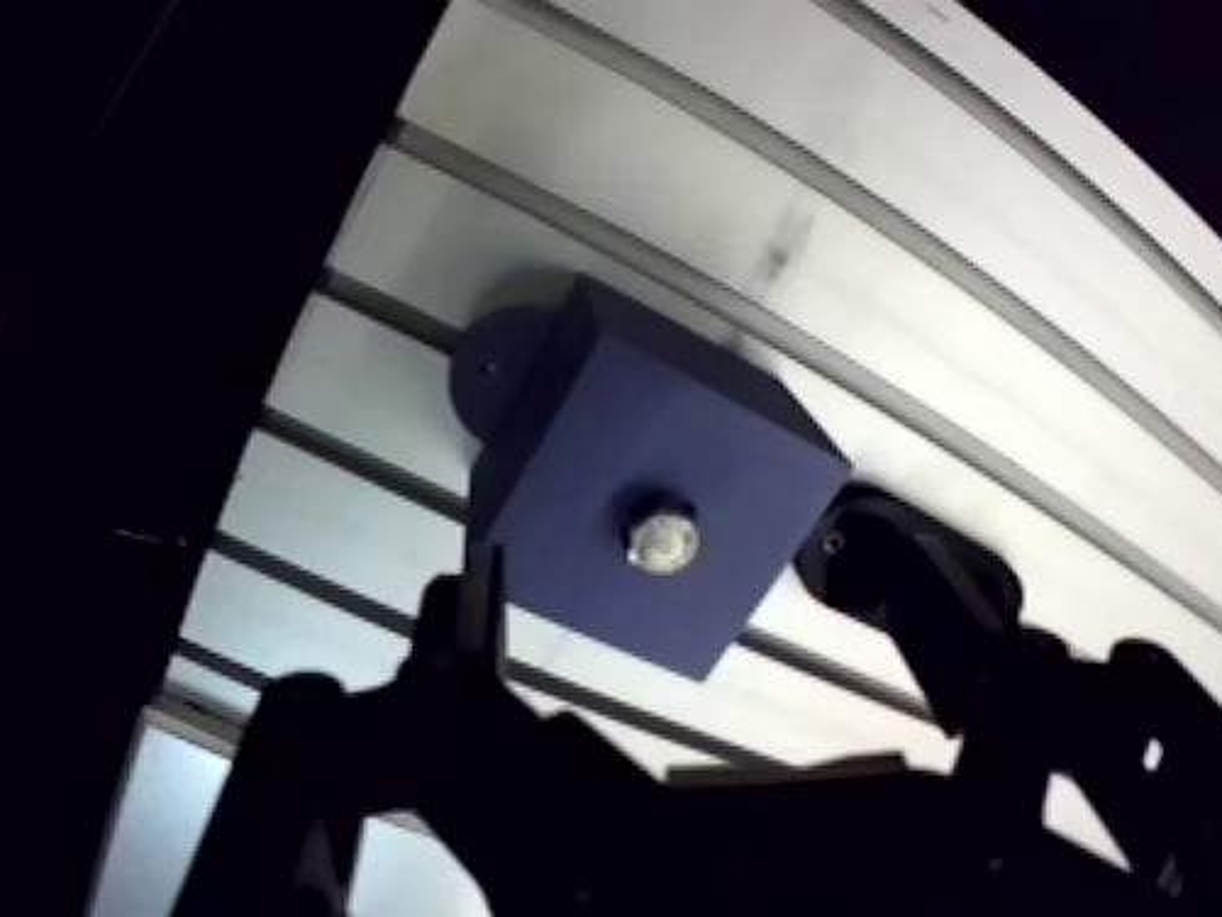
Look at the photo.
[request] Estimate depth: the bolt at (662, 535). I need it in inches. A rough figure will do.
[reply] 9 inches.
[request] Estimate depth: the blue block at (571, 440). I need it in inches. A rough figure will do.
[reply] 9 inches.
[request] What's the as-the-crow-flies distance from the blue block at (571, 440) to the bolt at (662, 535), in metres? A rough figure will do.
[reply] 0.03 metres.
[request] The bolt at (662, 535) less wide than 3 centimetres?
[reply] Yes.
